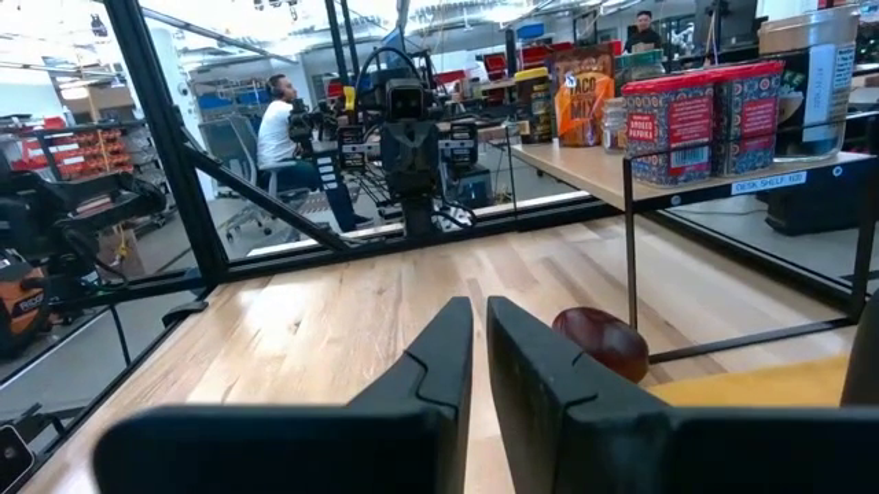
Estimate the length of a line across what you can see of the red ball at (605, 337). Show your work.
Real size: about 7.4 cm
Edge pixels: (564, 310), (647, 366)
Size in the image = sqrt((647 - 564)^2 + (366 - 310)^2) = 100 px
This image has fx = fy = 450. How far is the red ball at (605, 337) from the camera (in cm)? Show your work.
Distance = focal length * real size / size in the image = 450 * 7.4 / 100 = 33.3 cm
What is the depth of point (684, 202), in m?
0.326
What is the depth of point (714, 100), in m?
0.317
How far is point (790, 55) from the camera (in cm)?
31.6
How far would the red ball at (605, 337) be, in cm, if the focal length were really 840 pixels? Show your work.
Distance = focal length * real size / size in the image = 840 * 7.4 / 100 = 62.2 cm
